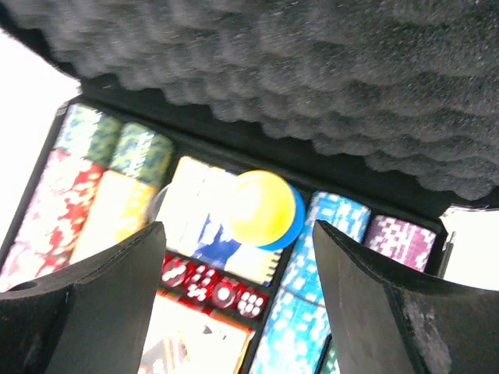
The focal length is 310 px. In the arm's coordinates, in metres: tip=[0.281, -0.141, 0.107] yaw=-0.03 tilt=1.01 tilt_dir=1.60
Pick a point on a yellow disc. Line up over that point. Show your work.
Yellow disc: pixel (260, 202)
Where the gripper would land: (250, 229)
Gap right in the image ≈ 0.007 m
Gap up in the image ≈ 0.017 m
Image right, in the arm's axes = (cos(yaw), sin(yaw)) = (cos(-0.03), sin(-0.03)) = (1.000, -0.030)
Image up, in the arm's axes = (-sin(yaw), cos(yaw)) = (0.030, 1.000)
Move = gap right × image right + gap up × image up = 0.007 × (1.000, -0.030) + 0.017 × (0.030, 1.000) = (0.008, 0.017) m
Goal = tip + move = (0.281, -0.141) + (0.008, 0.017) = (0.289, -0.124) m
Length of the move = √(0.008² + 0.017²) = 0.019 m
Lined up already (within 0.02 m)? 0.019 < 0.02, so yes
